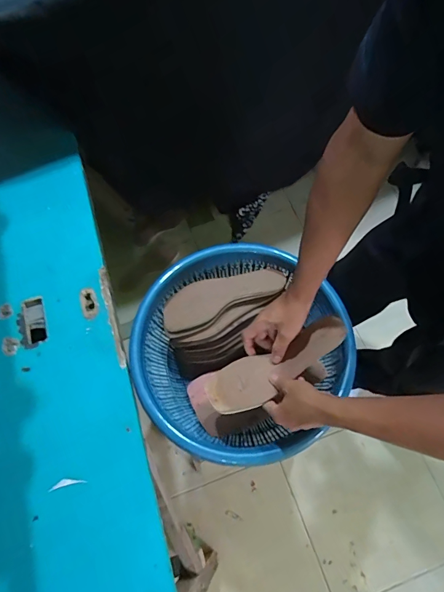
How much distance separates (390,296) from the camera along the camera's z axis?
816mm

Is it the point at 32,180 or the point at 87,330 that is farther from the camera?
the point at 32,180

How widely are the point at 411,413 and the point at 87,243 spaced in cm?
60.7

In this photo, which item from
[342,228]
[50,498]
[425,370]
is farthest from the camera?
[425,370]

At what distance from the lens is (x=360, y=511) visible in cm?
105.0

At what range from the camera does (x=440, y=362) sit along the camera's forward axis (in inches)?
23.25

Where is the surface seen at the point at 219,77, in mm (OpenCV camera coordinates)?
(-5, -401, 692)

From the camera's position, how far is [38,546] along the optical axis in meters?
0.55

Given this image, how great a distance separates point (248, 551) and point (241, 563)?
32mm

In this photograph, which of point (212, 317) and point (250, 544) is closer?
point (212, 317)

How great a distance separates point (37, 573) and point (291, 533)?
0.73 metres

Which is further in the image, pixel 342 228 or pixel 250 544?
pixel 250 544

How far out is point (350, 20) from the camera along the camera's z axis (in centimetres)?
70.9

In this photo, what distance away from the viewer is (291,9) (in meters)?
0.66

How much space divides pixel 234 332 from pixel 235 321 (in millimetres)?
22

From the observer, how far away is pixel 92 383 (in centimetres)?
63.4

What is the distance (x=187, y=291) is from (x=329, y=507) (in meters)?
0.78

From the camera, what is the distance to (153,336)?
73.2 centimetres

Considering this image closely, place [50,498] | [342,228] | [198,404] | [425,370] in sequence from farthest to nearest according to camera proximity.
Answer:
[198,404] → [425,370] → [50,498] → [342,228]

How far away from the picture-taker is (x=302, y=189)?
1.42 m

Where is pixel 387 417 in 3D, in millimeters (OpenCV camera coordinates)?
(186, 137, 425)

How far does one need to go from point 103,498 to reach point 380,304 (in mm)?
696

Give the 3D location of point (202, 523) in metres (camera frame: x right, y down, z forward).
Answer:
(-0.056, 0.632, 1.050)
